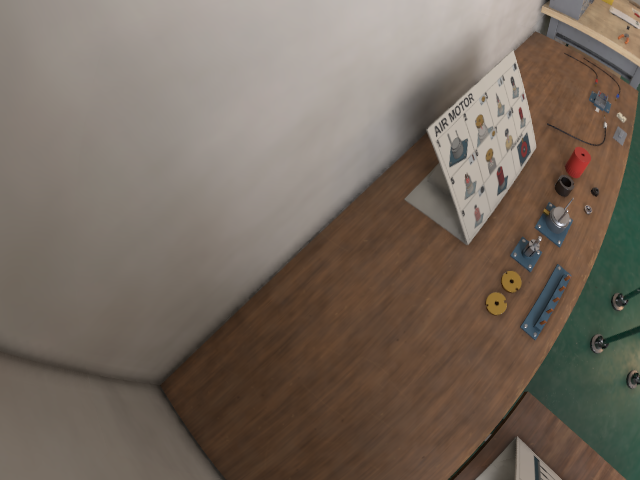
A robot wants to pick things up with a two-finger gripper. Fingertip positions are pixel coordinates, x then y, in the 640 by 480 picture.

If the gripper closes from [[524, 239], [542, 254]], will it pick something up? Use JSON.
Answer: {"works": true}

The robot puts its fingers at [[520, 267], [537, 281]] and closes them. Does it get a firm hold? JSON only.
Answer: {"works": false, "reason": "slips"}

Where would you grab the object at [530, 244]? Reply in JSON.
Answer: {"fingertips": [[526, 236], [543, 251]]}

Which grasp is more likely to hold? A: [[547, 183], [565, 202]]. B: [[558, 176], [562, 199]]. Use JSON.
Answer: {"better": "B", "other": "slips"}

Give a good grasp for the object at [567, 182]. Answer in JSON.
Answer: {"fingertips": [[553, 179], [572, 196]]}

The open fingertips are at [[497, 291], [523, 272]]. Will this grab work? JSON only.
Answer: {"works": false, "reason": "slips"}

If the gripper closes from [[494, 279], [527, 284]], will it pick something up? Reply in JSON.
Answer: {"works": true}

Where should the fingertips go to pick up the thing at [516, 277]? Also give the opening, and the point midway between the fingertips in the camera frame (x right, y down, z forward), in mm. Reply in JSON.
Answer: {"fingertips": [[500, 270], [521, 294]], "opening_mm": 73, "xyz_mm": [425, 94, 603]}

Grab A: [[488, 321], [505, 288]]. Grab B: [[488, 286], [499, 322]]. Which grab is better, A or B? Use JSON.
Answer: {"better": "B", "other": "blocked"}

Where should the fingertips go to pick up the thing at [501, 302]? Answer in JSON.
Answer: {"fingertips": [[480, 297], [511, 310]]}

